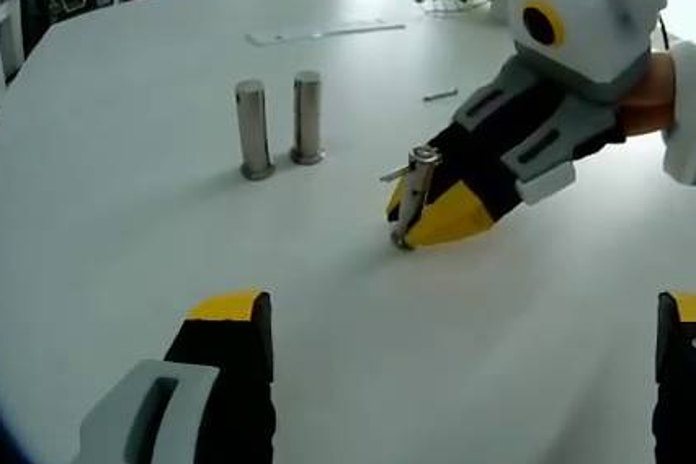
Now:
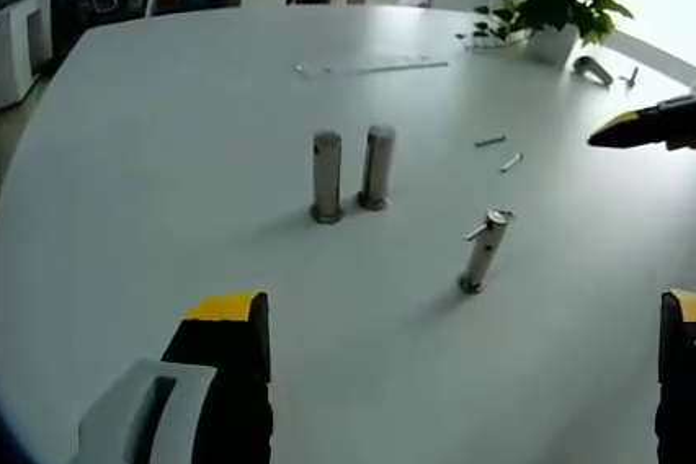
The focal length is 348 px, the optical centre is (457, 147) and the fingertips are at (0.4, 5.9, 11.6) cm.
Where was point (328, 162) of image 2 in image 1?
[251, 112]
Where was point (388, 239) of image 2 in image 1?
[319, 191]
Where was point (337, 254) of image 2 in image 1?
[268, 209]
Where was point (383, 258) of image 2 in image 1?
[311, 212]
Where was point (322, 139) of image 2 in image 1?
[243, 88]
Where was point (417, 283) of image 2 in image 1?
[345, 236]
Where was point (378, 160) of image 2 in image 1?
[306, 110]
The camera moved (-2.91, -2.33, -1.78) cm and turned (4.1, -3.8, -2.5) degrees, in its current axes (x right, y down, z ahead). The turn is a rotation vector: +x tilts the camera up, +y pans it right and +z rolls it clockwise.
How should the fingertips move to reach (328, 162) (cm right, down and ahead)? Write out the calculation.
Match in image 1: (251, 112)
Lens distortion: too large to triangulate
Depth: about 21.4 cm
Right of the camera: about -8.4 cm
Down from the camera: about 1.0 cm
Offset = (right, down, depth) - fingertips = (-8.4, 1.0, 21.4) - (0.4, 5.9, 11.6) = (-8.8, -4.9, 9.8) cm
Between the fingers? no
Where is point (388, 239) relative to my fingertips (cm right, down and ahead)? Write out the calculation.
Match in image 1: (319, 191)
Lens distortion: too large to triangulate
Depth: about 24.0 cm
Right of the camera: about -5.0 cm
Down from the camera: about 6.6 cm
Offset = (right, down, depth) - fingertips = (-5.0, 6.6, 24.0) - (0.4, 5.9, 11.6) = (-5.4, 0.7, 12.4) cm
Between the fingers? no
